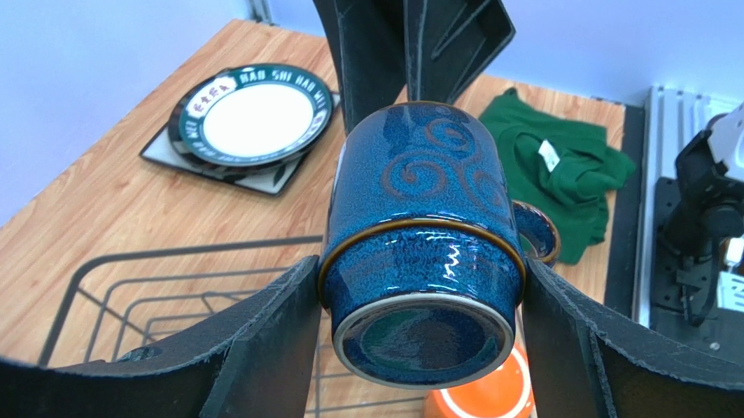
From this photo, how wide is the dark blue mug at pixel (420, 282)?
5.7 centimeters
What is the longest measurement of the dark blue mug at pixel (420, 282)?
9.1 centimeters
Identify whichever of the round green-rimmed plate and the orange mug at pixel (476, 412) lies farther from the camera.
The round green-rimmed plate
